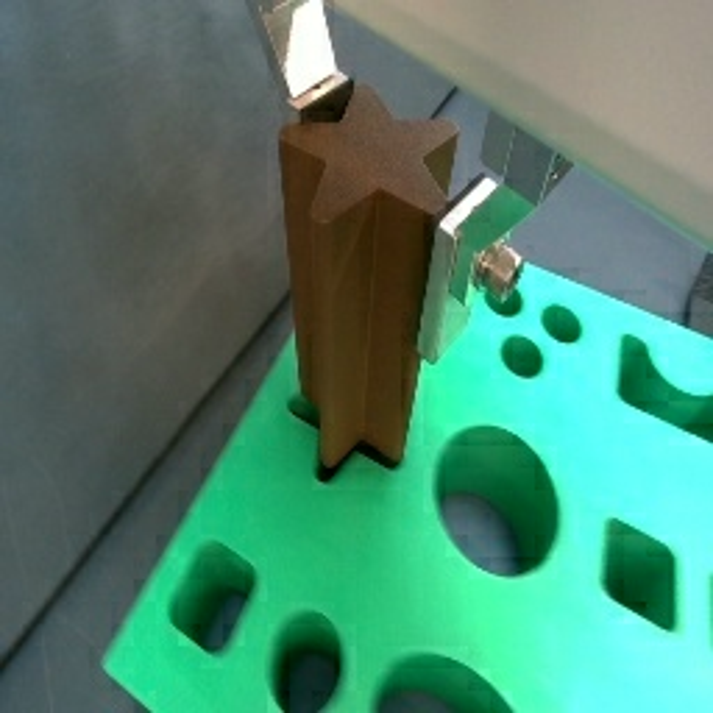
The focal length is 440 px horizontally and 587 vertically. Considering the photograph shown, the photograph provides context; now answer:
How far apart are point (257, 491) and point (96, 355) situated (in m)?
0.107

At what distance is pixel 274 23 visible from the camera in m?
0.119

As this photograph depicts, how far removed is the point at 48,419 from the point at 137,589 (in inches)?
2.95

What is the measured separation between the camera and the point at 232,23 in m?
0.282

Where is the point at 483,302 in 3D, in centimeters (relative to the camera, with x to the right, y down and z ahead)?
(7.5, -2.4, 24.2)

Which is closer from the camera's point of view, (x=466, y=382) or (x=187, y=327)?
(x=466, y=382)

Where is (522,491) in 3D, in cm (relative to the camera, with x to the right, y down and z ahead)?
(8.3, 4.7, 20.8)

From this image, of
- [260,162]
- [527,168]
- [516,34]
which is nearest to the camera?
[516,34]

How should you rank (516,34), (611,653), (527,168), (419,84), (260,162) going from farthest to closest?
(419,84) → (260,162) → (611,653) → (527,168) → (516,34)

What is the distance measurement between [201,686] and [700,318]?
335 mm

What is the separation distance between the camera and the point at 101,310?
224 mm

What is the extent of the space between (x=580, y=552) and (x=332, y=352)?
12.2 cm

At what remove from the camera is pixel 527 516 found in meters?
0.209

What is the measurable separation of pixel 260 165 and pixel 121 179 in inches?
3.57

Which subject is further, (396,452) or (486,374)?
(486,374)

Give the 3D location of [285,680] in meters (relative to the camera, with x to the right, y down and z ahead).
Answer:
(-0.026, 0.099, 0.179)

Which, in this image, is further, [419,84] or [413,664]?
[419,84]

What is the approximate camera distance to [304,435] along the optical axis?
0.649 feet

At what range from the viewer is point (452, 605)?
6.41 inches

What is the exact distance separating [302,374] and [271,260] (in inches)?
5.46

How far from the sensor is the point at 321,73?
0.429ft

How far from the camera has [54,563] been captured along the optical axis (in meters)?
0.206

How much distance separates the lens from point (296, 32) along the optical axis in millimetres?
123
